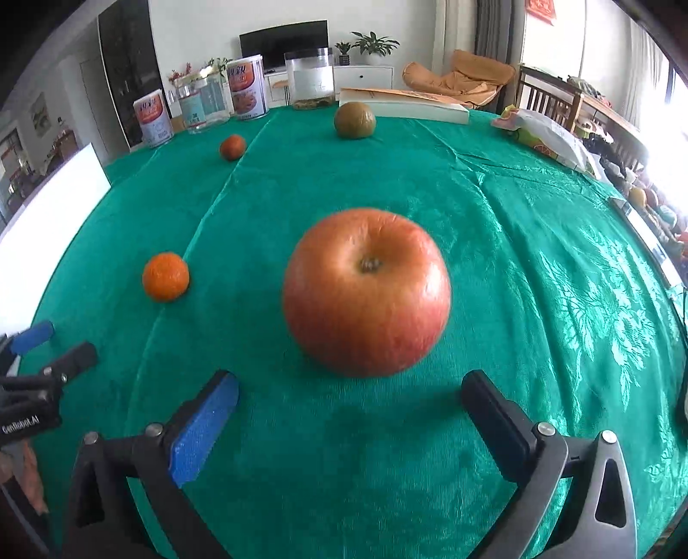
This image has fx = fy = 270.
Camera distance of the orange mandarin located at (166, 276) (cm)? 13.1 centimetres
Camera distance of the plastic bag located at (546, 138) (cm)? 26.0 centimetres
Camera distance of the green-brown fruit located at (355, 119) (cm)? 25.0 centimetres
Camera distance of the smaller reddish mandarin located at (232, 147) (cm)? 24.5 centimetres
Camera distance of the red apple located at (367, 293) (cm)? 8.4 centimetres
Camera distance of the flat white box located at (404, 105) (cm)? 31.9 centimetres
